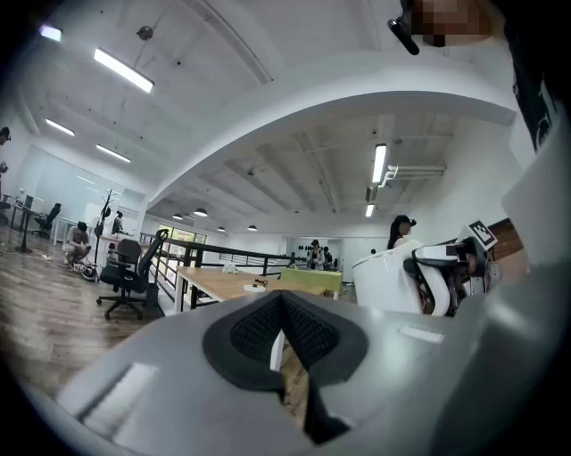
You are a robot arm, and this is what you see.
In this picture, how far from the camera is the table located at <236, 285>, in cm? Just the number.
95.1

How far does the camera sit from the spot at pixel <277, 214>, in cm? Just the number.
800.9

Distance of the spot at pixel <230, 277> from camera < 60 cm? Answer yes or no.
No

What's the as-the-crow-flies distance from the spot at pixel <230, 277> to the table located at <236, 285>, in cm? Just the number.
28.7

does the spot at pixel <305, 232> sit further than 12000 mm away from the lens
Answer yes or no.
No

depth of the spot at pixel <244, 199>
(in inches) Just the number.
273.6

